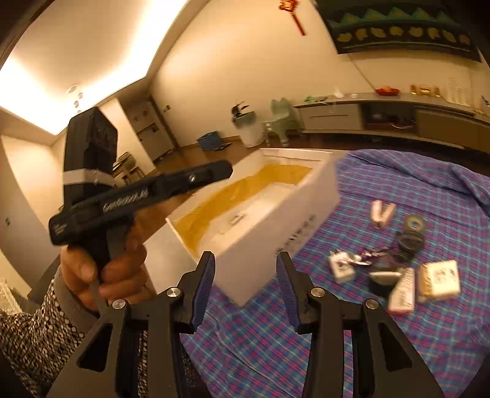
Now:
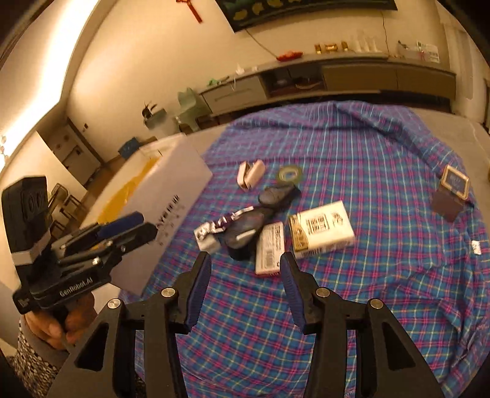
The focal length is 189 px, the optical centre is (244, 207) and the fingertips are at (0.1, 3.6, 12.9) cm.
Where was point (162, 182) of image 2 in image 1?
[310, 196]
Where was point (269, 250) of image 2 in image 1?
[402, 291]
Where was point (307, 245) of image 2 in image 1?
[432, 292]
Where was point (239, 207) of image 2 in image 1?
[371, 243]
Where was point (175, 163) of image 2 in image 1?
[323, 182]
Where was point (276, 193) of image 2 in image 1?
[413, 241]
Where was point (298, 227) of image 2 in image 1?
[427, 276]
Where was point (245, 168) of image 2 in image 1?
[380, 207]
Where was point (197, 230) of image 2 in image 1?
[337, 257]
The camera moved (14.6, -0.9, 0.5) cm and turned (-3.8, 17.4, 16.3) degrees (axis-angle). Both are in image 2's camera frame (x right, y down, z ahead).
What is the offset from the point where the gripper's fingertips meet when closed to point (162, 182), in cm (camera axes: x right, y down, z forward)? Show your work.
Match in image 1: (310, 196)
Lens distortion: too large to triangulate
Estimated depth ≈ 31.0 cm
Right of the camera ≈ -14.4 cm
Down from the camera ≈ -4.6 cm
From the fingertips = (right, down, depth) − fingertips = (-14.4, -4.6, 31.0) − (0.1, 3.6, 12.9) = (-14.5, -8.2, 18.1) cm
Between the fingers? no
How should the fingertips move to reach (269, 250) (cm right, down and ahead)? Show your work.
Match in image 1: (402, 291)
Lens distortion: too large to triangulate
Estimated depth ≈ 23.1 cm
Right of the camera ≈ 3.2 cm
Down from the camera ≈ 5.3 cm
From the fingertips = (right, down, depth) − fingertips = (3.2, 5.3, 23.1) − (0.1, 3.6, 12.9) = (3.1, 1.7, 10.2) cm
Between the fingers? no
